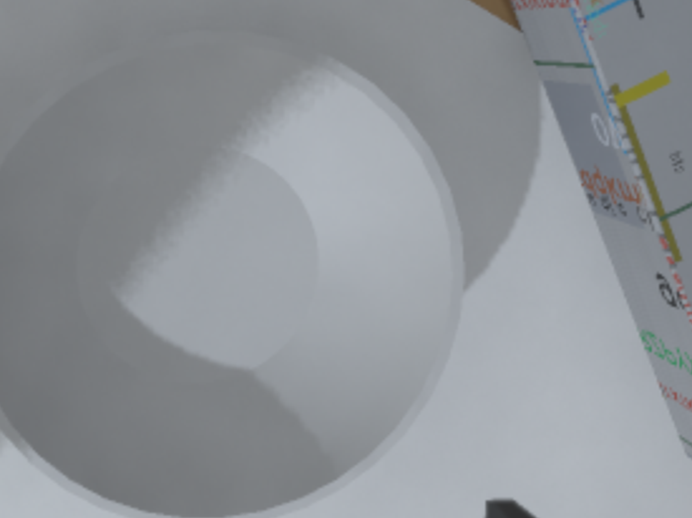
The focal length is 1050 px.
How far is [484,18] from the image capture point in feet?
0.973

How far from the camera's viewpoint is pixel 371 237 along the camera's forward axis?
11.33 inches

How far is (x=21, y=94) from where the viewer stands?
0.888 ft

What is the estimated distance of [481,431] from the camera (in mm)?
322

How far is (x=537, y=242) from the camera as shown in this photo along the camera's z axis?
1.029 ft

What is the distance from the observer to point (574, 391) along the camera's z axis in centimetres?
32.6

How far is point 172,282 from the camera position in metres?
0.287
